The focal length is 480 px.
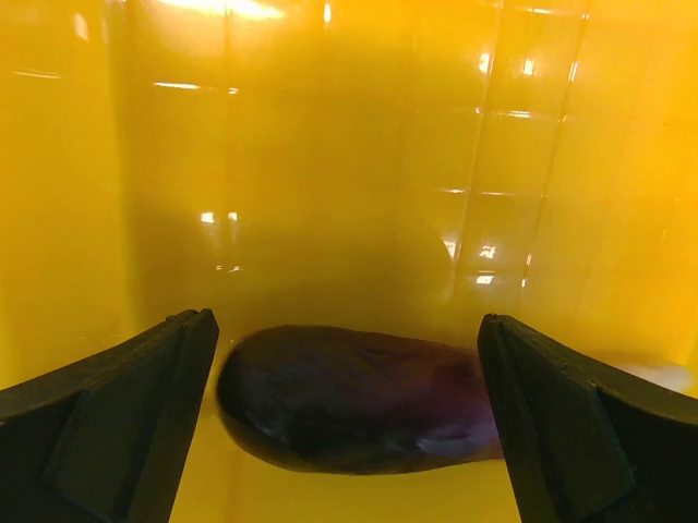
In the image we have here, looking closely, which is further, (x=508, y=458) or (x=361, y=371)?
(x=361, y=371)

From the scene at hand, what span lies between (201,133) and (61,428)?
0.297 feet

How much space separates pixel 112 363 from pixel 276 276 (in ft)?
0.227

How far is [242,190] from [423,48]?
68 mm

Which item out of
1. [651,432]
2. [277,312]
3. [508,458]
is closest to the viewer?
[651,432]

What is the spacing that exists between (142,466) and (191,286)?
0.067 metres

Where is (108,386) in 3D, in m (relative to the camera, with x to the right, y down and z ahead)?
(-0.044, 0.023, 0.087)

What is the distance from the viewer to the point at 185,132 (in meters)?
0.137

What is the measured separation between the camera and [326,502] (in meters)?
0.163

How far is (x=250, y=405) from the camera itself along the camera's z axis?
0.453 feet

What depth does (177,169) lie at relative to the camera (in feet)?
0.463

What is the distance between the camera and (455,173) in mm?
153

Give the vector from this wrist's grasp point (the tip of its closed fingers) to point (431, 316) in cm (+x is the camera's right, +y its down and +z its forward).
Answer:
(3.1, 0.2, 2.4)

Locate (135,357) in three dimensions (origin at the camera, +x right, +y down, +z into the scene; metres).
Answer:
(-0.045, 0.020, 0.099)

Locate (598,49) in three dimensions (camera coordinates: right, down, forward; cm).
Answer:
(7.7, -6.5, 14.4)

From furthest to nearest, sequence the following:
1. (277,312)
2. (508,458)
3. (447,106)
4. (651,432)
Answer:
(277,312)
(447,106)
(508,458)
(651,432)

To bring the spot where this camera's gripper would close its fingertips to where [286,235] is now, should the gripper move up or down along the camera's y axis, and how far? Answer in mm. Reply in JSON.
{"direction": "up", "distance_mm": 26}

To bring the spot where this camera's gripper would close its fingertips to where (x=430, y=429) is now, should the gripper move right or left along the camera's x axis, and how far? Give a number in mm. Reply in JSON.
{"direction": "right", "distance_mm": 26}

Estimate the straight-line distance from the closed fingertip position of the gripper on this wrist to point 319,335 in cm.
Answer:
1.1

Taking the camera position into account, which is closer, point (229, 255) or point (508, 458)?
point (508, 458)

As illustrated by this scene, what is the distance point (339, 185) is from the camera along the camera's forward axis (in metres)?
0.149

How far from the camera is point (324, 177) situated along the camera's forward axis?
0.484 ft

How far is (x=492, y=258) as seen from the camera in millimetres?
167

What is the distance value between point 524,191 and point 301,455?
11.0 centimetres

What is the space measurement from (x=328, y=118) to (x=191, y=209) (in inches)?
1.99

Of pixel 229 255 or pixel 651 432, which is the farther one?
pixel 229 255

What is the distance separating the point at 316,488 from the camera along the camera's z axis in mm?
164
